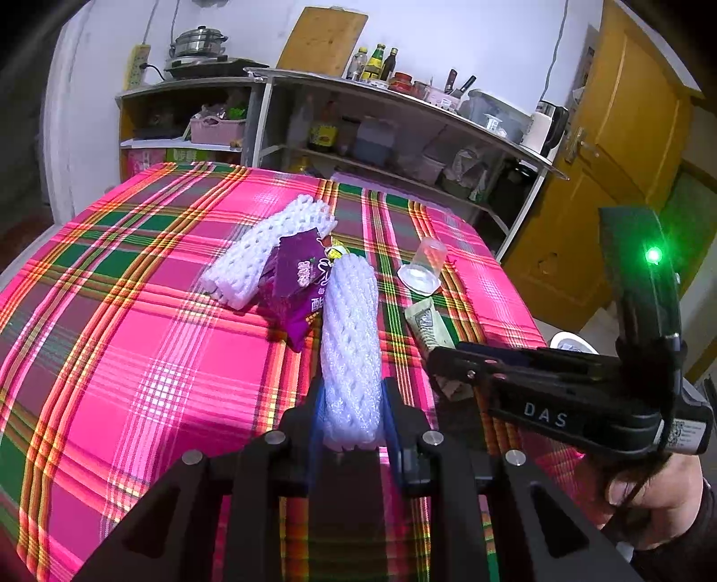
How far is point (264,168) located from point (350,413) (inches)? 44.5 in
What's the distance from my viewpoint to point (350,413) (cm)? 9.8 cm
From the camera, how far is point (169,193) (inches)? 10.8 in
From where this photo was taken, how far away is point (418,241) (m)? 0.329 m
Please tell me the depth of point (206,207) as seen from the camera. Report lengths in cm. 26.7 cm
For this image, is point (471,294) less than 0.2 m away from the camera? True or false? false
